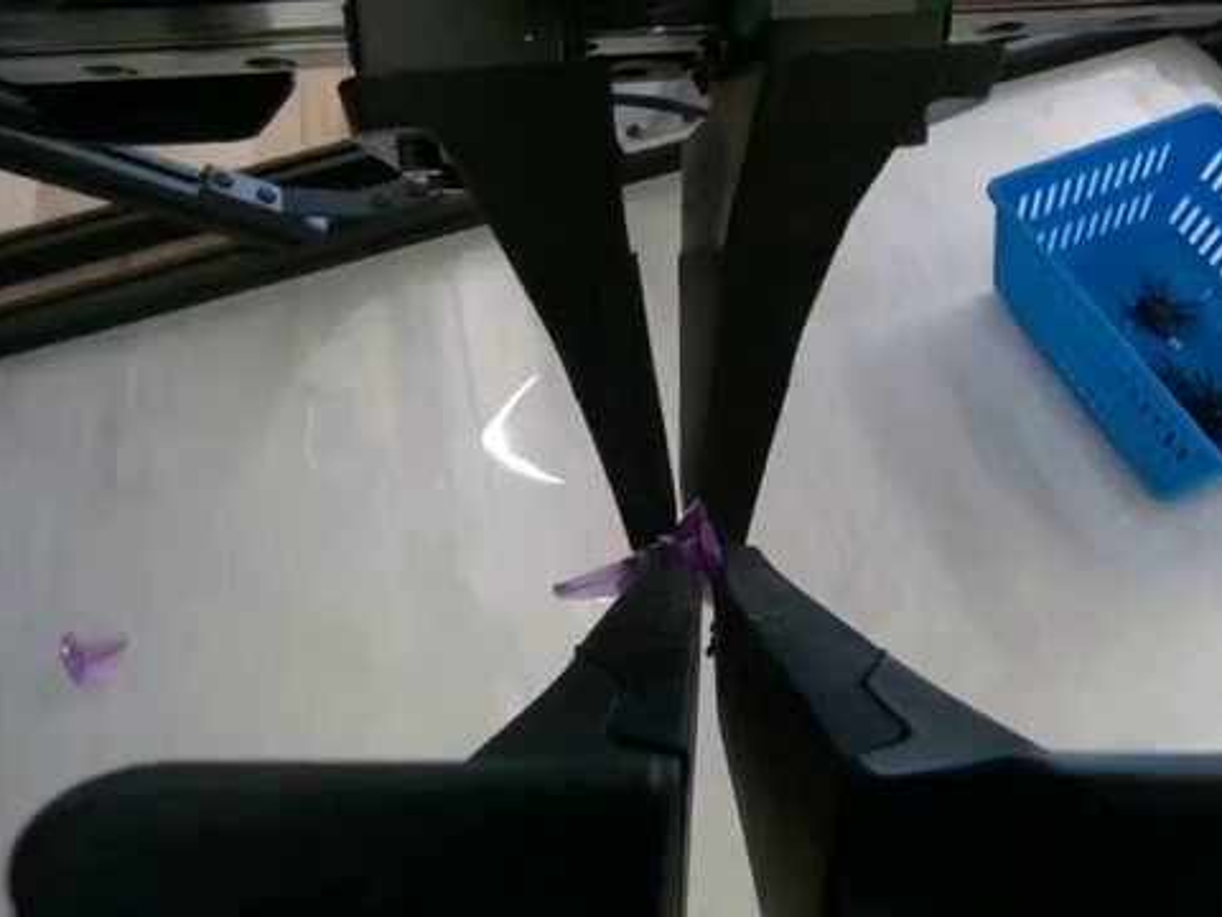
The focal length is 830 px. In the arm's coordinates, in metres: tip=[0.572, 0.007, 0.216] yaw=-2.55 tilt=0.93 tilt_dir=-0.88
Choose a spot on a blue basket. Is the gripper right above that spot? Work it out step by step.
Blue basket: pixel (1174, 205)
Going straight down, the gripper lands at: (757, 836)
Gap right in the image ≈ 0.211 m
Gap up in the image ≈ 0.258 m
Image right, in the arm's axes = (cos(yaw), sin(yaw)) = (cos(-2.55), sin(-2.55)) = (-0.830, -0.558)
Image up, in the arm's axes = (-sin(yaw), cos(yaw)) = (0.558, -0.830)
Move = gap right × image right + gap up × image up = 0.211 × (-0.830, -0.558) + 0.258 × (0.558, -0.830) = (-0.031, -0.332) m
New position = tip + move = (0.572, 0.007) + (-0.031, -0.332) = (0.541, -0.325) m
Distance to move = √((-0.031)² + (-0.332)²) = 0.333 m
Lined up (within 0.02 m)? 0.333 ≥ 0.02, so no
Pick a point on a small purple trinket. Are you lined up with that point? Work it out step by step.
Small purple trinket: pixel (82, 653)
Going straight down, the gripper lands at: (757, 836)
Gap right in the image ≈ -0.274 m
Gap up in the image ≈ 0.072 m
Image right, in the arm's axes = (cos(yaw), sin(yaw)) = (cos(-2.55), sin(-2.55)) = (-0.830, -0.558)
Image up, in the arm's axes = (-sin(yaw), cos(yaw)) = (0.558, -0.830)
Move = gap right × image right + gap up × image up = -0.274 × (-0.830, -0.558) + 0.072 × (0.558, -0.830) = (0.268, 0.093) m
New position = tip + move = (0.572, 0.007) + (0.268, 0.093) = (0.840, 0.100) m
Distance to move = √(0.268² + 0.093²) = 0.284 m
Lined up (within 0.02 m)? 0.284 ≥ 0.02, so no
